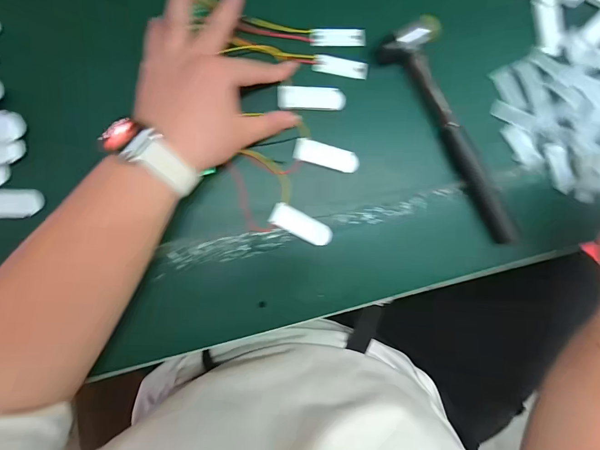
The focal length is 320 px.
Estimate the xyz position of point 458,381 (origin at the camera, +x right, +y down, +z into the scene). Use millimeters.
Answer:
(200, 198, 406)

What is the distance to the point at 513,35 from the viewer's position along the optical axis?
381 mm

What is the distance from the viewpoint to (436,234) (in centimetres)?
33.7

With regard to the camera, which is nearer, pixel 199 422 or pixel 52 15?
pixel 199 422

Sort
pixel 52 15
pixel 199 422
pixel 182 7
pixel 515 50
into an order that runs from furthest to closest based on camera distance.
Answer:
pixel 515 50
pixel 52 15
pixel 182 7
pixel 199 422

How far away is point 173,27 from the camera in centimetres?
26.7

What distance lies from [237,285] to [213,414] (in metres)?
0.108

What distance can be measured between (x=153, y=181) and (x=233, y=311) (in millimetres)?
142

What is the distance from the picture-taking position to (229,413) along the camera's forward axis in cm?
23.7

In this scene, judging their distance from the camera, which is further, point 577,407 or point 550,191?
point 550,191

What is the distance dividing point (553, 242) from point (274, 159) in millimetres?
310

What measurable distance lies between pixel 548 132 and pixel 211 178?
0.353 metres

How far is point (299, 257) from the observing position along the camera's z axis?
0.334 meters

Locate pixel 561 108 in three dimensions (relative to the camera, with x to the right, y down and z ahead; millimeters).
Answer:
(279, -125, 342)

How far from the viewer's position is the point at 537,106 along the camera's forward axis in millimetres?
338

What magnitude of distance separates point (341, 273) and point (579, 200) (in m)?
0.273

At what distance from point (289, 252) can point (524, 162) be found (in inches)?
10.53

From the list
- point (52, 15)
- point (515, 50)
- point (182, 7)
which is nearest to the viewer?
point (182, 7)

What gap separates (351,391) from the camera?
0.277m

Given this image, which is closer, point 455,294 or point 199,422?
point 199,422

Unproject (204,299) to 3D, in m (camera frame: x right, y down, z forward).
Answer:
(-0.089, 0.070, 0.299)

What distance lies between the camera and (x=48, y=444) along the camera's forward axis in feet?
0.737

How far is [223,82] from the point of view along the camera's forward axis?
25.0 cm
